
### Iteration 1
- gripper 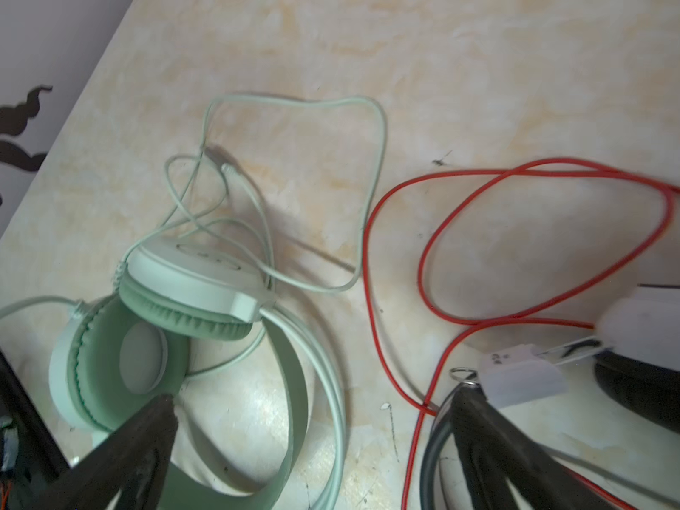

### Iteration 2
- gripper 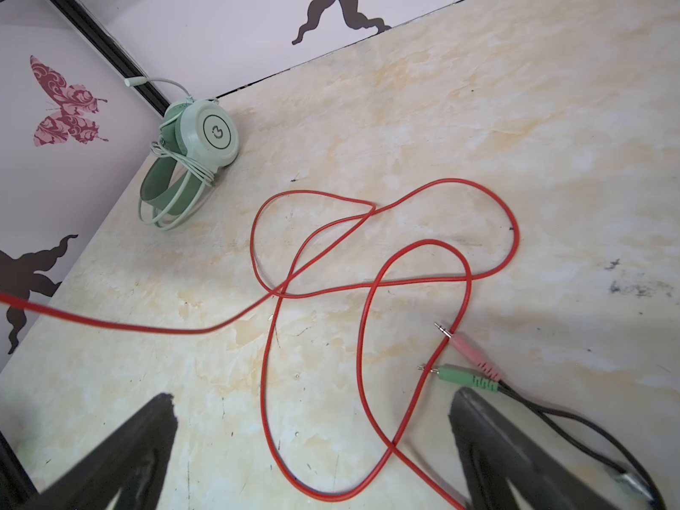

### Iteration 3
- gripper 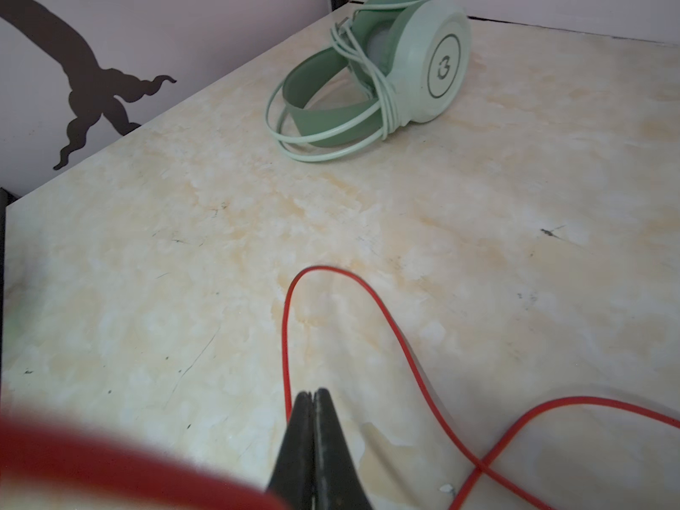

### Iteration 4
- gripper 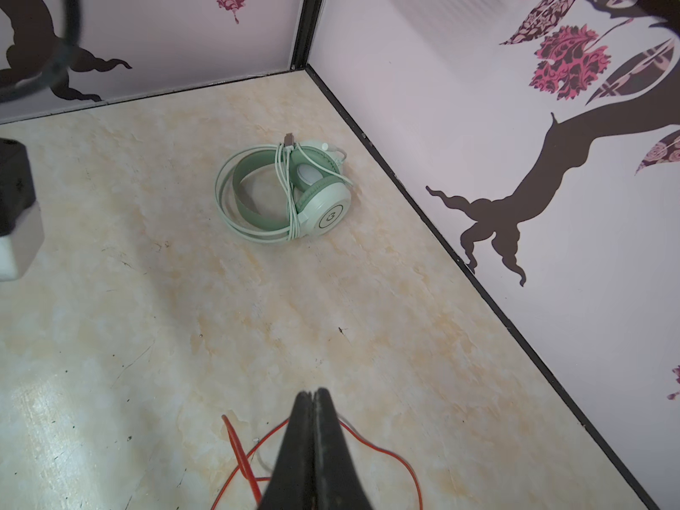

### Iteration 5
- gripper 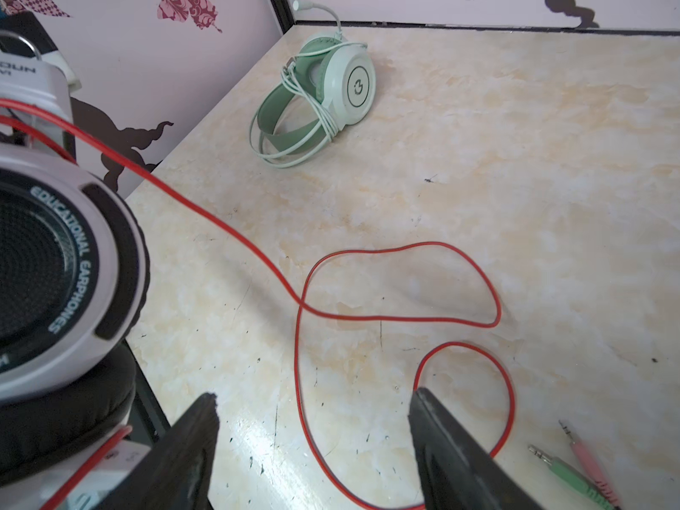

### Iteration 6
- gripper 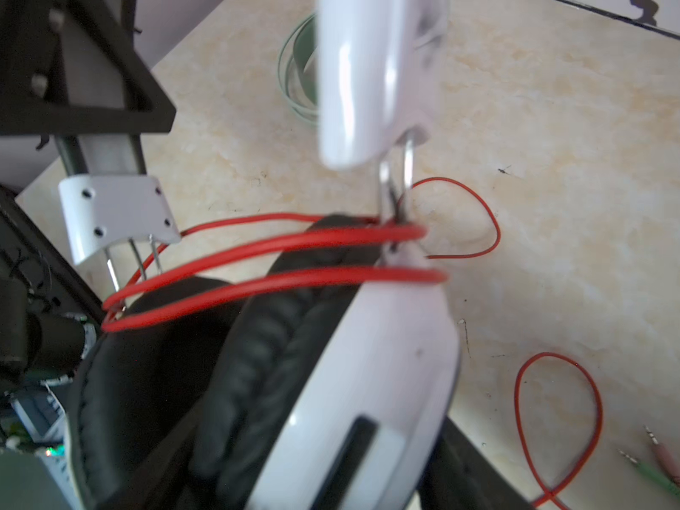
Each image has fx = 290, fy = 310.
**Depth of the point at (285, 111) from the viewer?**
0.400 m.

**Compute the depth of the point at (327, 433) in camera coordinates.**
0.060 m.

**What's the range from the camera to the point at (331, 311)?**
0.063 m.

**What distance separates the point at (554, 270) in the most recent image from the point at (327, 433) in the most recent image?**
0.351 m.

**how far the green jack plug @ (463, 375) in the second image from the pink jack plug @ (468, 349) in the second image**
0.016 m.

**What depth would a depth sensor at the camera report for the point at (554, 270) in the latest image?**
0.327 m.

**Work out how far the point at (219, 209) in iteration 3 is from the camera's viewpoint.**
0.302 m.

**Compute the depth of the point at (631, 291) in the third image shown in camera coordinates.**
0.204 m.

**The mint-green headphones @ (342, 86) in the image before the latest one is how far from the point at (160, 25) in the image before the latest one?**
0.464 m.

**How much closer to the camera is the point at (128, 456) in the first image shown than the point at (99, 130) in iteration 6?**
0.042 m.

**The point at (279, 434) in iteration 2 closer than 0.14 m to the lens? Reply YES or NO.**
NO.

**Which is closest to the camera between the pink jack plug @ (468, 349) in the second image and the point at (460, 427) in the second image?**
The point at (460, 427) in the second image.

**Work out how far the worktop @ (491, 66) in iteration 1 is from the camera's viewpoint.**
0.243 m.

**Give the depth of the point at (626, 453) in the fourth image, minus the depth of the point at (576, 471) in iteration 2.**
0.407 m.

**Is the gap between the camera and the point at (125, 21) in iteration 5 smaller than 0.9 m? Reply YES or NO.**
YES.

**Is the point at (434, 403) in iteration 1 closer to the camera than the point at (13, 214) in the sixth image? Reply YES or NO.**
YES.

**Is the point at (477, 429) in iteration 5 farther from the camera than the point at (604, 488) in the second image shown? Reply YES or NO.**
YES.

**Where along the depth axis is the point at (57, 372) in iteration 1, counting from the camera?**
0.178 m.

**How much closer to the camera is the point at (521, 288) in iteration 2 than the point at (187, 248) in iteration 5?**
0.231 m.

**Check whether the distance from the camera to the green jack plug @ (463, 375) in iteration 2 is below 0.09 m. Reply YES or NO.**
NO.

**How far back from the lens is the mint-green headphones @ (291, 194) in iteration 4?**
0.443 m.

